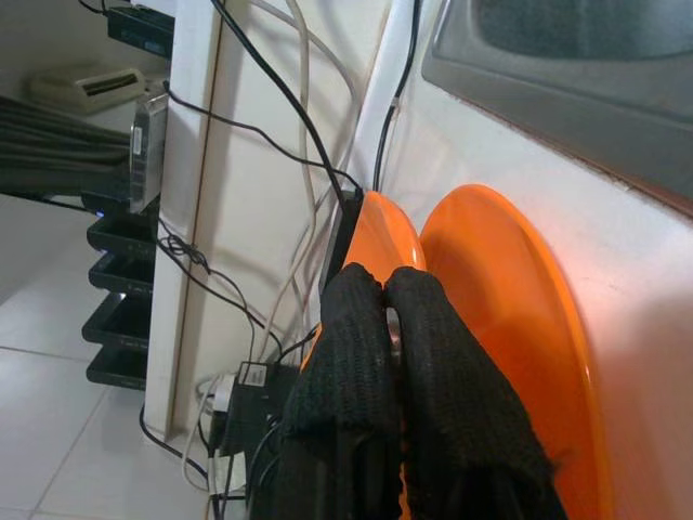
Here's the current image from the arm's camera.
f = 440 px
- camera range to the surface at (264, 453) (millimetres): 555
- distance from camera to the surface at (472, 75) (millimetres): 283
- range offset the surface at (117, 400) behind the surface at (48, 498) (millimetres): 147
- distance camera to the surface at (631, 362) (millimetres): 121
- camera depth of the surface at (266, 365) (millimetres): 611
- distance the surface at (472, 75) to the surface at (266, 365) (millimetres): 464
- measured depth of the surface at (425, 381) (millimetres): 65
